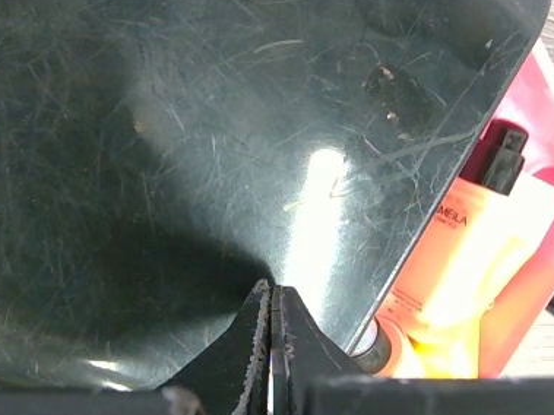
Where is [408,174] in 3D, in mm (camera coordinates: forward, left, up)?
(167, -39, 10)

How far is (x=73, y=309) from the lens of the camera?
0.139 m

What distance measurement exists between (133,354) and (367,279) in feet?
0.231

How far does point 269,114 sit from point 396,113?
3.8 cm

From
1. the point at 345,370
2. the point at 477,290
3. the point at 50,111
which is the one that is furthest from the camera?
the point at 477,290

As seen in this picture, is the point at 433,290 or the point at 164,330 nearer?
the point at 164,330

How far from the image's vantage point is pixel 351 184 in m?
0.161

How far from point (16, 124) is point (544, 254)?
9.76 inches

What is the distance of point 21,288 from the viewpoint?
5.23 inches

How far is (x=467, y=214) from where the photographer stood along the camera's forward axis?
0.782 feet

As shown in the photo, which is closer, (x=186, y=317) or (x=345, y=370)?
(x=345, y=370)

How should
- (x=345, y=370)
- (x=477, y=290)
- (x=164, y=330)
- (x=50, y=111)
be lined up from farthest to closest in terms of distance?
(x=477, y=290) → (x=164, y=330) → (x=50, y=111) → (x=345, y=370)

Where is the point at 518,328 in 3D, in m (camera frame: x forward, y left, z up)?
(0.276, -0.118, -0.059)

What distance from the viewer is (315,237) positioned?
0.530ft

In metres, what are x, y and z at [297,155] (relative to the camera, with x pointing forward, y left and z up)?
(0.153, -0.006, 0.014)

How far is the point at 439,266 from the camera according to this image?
0.239 metres

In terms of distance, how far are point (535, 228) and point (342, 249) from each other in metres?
0.148

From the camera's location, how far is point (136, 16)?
0.127 metres

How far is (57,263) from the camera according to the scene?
13.5cm

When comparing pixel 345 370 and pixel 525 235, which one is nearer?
pixel 345 370

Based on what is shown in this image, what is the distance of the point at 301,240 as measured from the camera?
0.525 feet

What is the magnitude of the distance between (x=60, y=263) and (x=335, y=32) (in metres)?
0.088

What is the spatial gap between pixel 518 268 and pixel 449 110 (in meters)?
0.139
